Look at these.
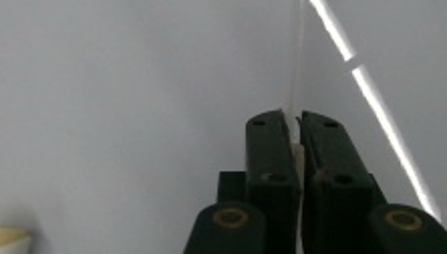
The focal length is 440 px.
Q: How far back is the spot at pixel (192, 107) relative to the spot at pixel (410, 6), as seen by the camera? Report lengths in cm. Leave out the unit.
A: 2.5
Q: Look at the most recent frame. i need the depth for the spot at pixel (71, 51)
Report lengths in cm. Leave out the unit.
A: 13.0
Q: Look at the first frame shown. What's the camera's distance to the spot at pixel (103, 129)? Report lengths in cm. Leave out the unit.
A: 12.6
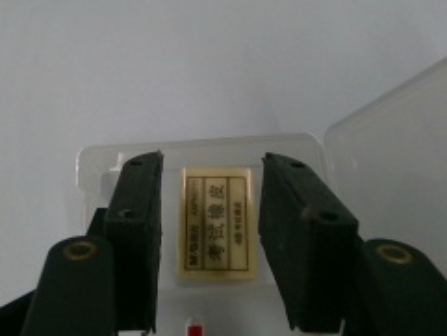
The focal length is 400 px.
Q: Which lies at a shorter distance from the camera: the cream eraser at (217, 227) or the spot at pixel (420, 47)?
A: cream eraser at (217, 227)
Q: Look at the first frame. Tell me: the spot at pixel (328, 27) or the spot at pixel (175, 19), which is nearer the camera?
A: spot at pixel (328, 27)
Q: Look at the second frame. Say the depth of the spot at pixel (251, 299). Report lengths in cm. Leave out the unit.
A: 12.5
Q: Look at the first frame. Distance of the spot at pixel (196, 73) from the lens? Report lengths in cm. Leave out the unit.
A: 13.1
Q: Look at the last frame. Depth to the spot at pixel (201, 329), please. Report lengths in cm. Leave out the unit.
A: 11.2
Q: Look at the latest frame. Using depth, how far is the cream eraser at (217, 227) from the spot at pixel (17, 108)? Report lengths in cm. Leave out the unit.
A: 9.4
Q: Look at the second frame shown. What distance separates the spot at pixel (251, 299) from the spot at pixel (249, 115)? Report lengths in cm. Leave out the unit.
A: 6.2
